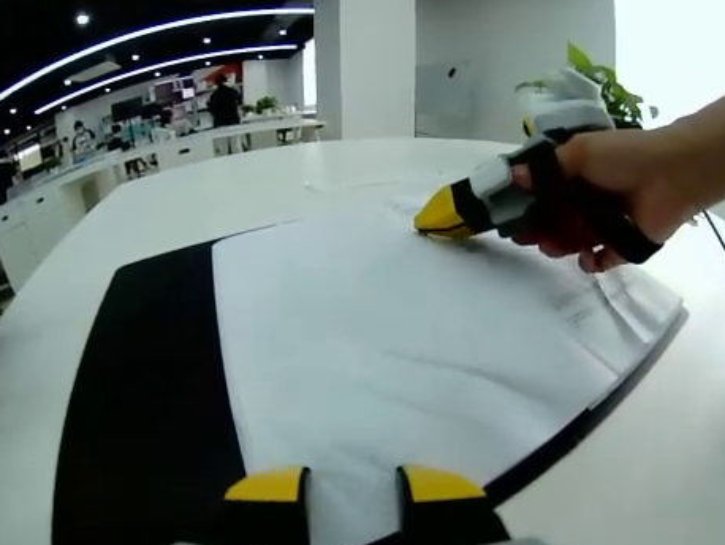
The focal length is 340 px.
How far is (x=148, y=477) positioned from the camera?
0.103m

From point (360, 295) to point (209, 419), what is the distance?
0.400ft

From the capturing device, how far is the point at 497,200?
22.1cm

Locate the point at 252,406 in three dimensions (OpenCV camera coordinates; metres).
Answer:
(-0.052, 0.062, 0.141)

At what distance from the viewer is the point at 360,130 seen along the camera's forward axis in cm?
271.7

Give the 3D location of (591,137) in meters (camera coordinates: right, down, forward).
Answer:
(0.144, -0.091, 0.162)

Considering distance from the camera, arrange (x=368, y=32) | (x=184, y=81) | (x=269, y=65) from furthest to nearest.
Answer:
(x=269, y=65) > (x=184, y=81) > (x=368, y=32)

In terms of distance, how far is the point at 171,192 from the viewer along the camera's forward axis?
1.834 feet

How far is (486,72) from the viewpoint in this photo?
2.533 metres

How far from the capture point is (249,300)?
0.724 feet

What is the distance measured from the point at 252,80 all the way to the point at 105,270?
24.106ft

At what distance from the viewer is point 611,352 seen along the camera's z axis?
0.513 ft

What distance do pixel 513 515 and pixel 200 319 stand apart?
0.212m

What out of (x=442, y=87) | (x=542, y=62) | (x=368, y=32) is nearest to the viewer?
(x=542, y=62)

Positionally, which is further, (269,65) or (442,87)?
(269,65)

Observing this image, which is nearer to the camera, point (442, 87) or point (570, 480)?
point (570, 480)

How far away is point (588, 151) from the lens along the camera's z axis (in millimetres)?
165

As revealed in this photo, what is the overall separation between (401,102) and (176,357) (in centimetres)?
306.9

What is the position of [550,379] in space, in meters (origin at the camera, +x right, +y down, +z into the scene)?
(0.097, 0.052, 0.145)

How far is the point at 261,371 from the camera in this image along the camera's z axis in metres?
0.161

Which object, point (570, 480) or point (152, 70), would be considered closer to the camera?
point (570, 480)

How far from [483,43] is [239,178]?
120.58 inches

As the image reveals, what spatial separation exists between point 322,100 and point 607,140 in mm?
3087
